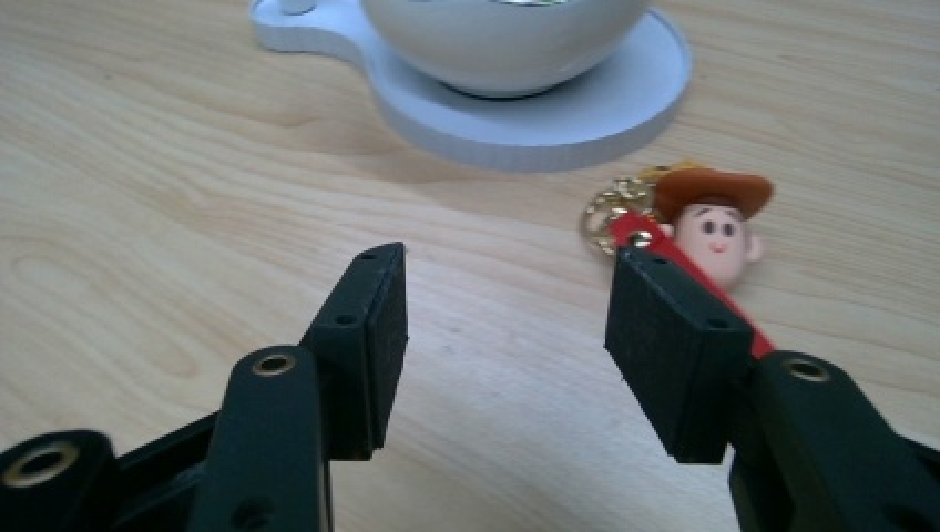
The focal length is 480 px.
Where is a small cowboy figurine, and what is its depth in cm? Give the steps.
Position in the image: (710, 198)
Opposite edges: (702, 270), (716, 171)
Apparent size = √((716 - 702)² + (270 - 171)²) = 100 px
Real size ≈ 3.6 cm
Distance from the camera = focal length × real size / apparent size = 480 × 3.6 / 100 = 17.3 cm
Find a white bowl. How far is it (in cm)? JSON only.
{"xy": [499, 47], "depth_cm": 18.1}
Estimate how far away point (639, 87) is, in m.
0.231
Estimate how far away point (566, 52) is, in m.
0.185
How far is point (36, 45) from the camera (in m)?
0.298
